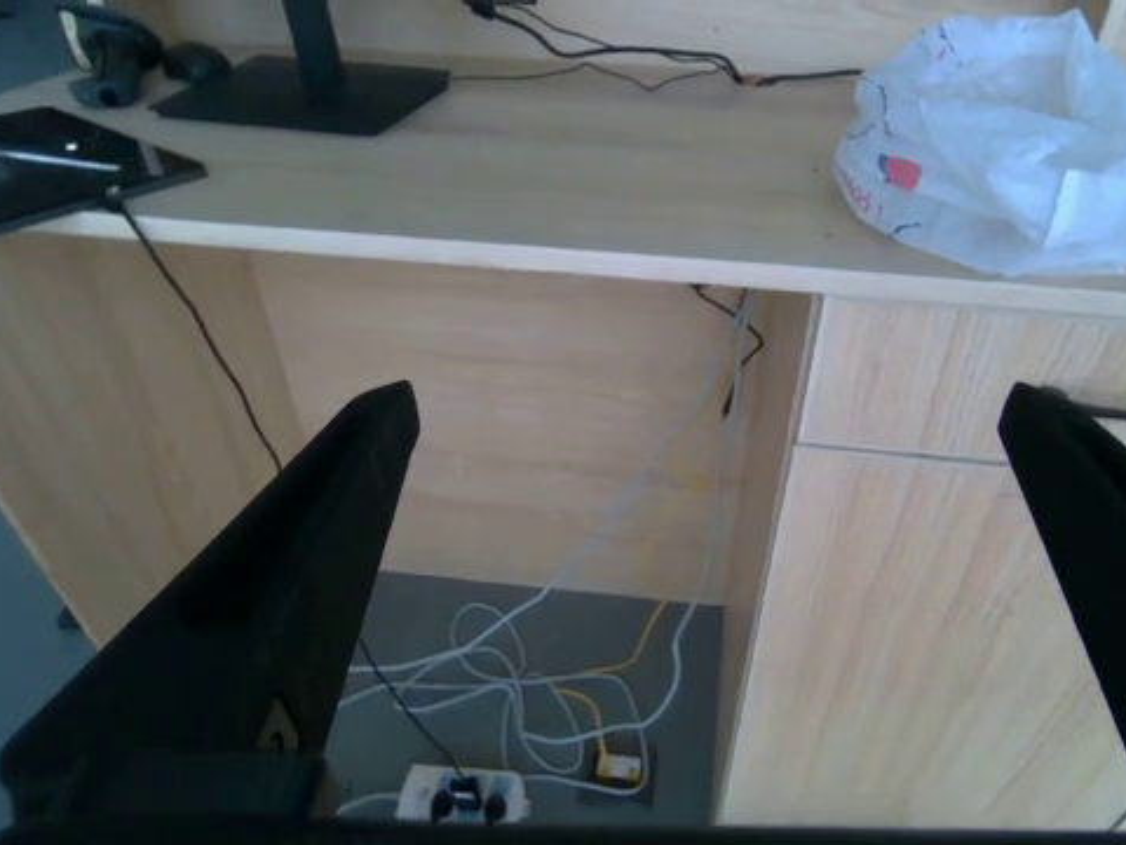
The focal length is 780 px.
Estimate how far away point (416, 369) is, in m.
1.15
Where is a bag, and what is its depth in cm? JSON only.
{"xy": [1016, 163], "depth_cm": 44.6}
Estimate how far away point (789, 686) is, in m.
0.78
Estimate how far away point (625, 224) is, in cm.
54.4
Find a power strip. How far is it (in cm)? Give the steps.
Pixel: (432, 778)
Opposite edges: (401, 792), (525, 800)
Span in pixels = √((525 − 401)² + (800 − 792)²) = 124 px
True span ≈ 17.8 cm
Depth = focal length × true span ÷ span in pixels = 780 × 17.8 ÷ 124 = 112.0 cm
